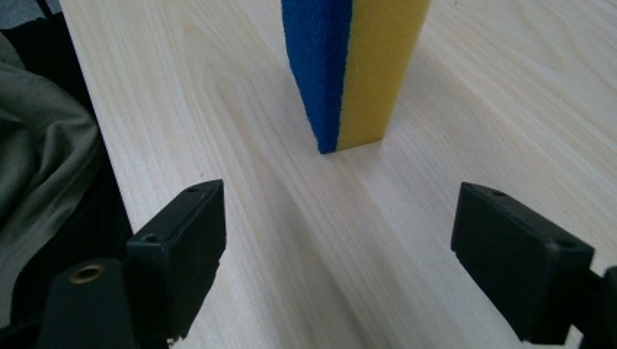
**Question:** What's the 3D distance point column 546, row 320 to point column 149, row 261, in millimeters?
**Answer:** roughly 83 mm

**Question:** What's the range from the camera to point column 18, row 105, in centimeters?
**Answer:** Maybe 27 cm.

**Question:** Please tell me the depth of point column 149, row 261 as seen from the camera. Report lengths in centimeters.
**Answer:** 6 cm.

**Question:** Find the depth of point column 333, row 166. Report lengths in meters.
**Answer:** 0.16 m.

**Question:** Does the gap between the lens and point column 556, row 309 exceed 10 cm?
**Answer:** No.

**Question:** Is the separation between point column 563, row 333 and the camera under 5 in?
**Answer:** Yes.

